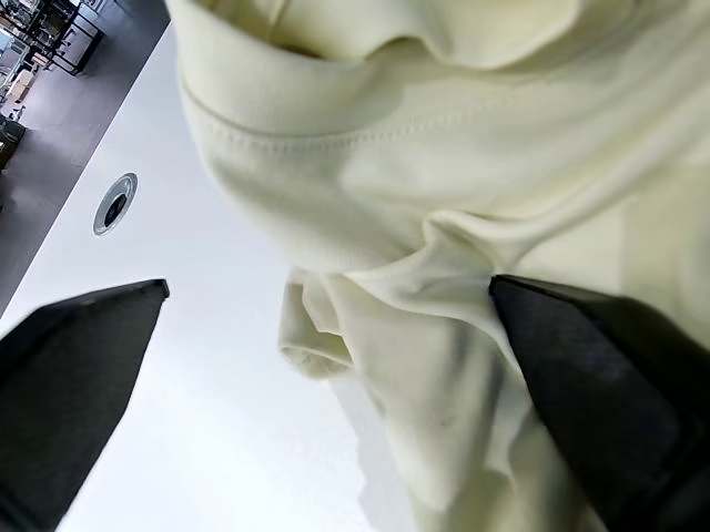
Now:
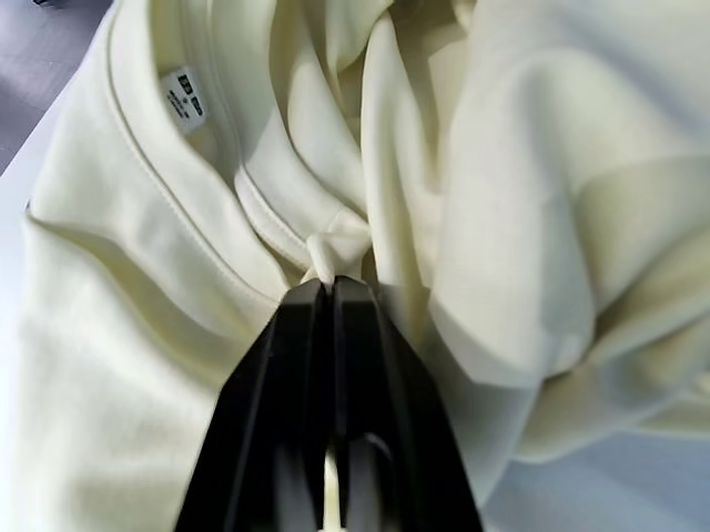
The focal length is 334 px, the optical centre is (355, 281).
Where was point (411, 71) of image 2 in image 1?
out of view
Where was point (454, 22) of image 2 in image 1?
out of view
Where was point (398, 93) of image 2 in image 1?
out of view
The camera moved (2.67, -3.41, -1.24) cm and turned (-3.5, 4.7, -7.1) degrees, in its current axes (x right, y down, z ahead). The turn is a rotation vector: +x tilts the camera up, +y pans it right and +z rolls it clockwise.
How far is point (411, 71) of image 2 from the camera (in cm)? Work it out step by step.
Match in image 1: out of view, so can't triangulate
Depth by eye ≈ 10.5 cm
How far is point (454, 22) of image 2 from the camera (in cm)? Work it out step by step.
Match in image 1: out of view, so can't triangulate
Depth by eye ≈ 10.7 cm
